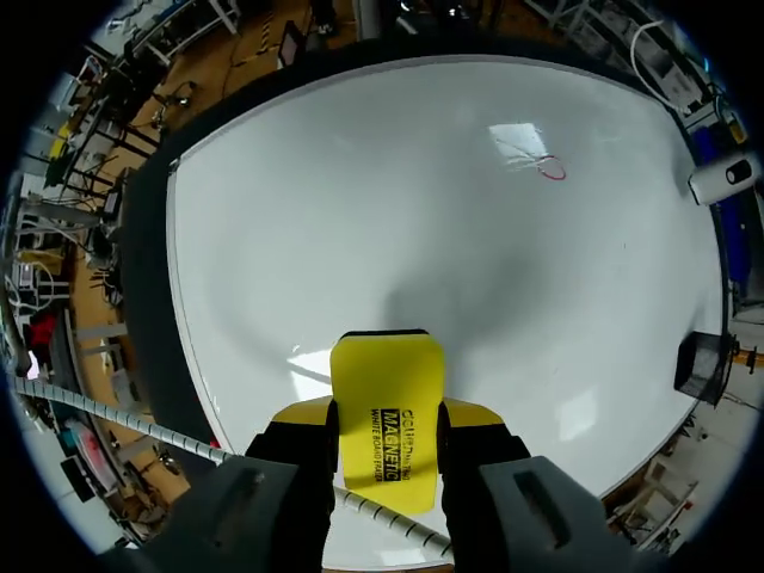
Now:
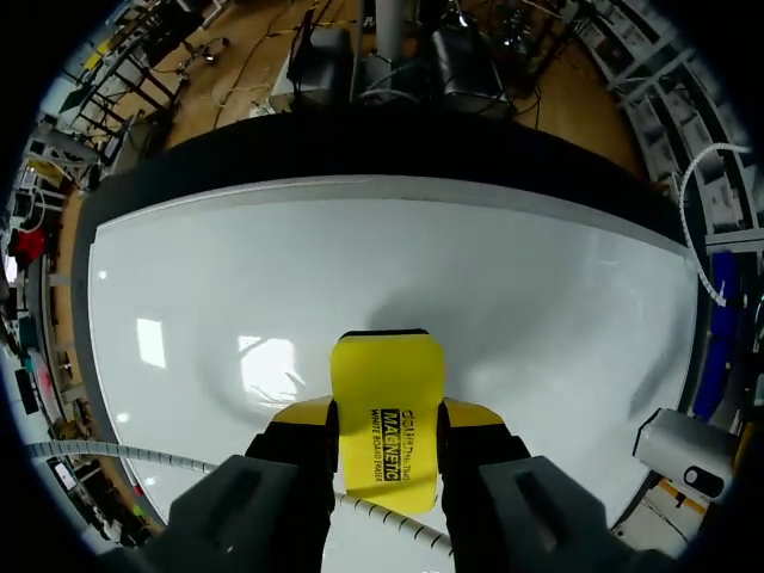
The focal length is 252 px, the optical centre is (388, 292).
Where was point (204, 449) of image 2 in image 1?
[424, 281]
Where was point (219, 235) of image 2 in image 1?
[403, 81]
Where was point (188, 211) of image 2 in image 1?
[356, 77]
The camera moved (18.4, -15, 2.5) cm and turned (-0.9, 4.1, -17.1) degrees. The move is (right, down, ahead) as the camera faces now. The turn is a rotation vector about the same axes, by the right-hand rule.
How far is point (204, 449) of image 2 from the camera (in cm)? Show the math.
Same point in image 1: (424, 281)
Lens distortion: too large to triangulate
Depth ~ 15.1 cm
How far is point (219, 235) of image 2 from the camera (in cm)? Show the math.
Same point in image 1: (403, 81)
Lens distortion: too large to triangulate
Depth ~ 15.0 cm
